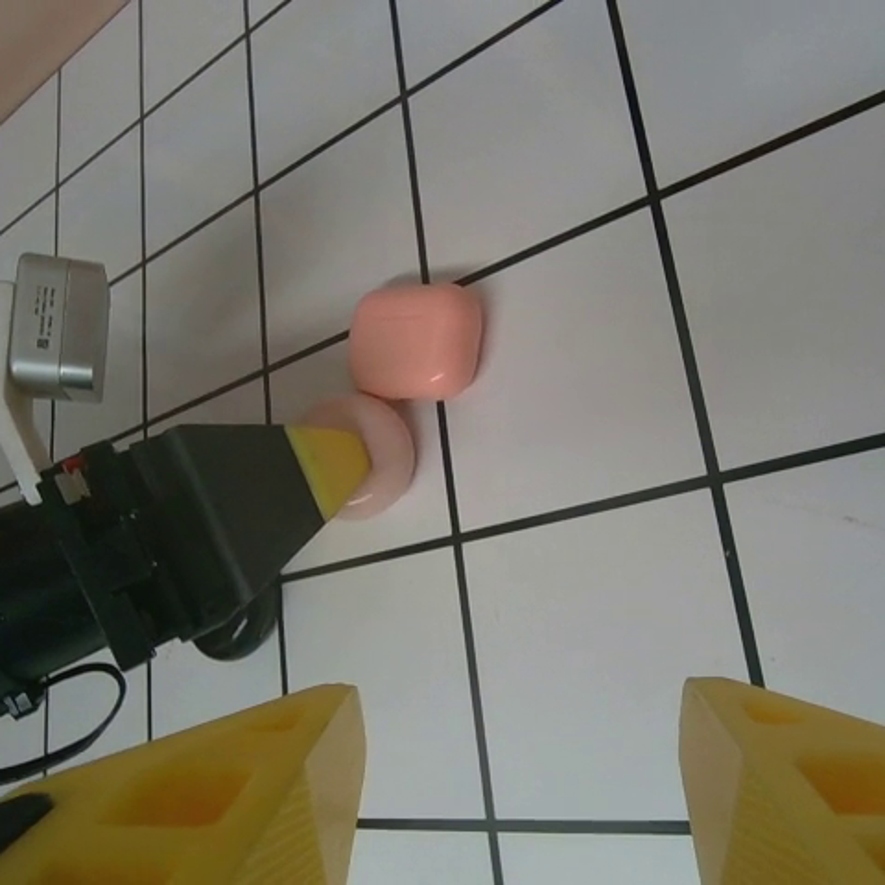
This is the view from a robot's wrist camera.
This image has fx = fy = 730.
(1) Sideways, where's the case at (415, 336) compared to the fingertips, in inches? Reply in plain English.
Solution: 1.4 in left, more or less.
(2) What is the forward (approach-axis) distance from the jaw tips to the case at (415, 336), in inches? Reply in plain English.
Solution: 7.7 in.
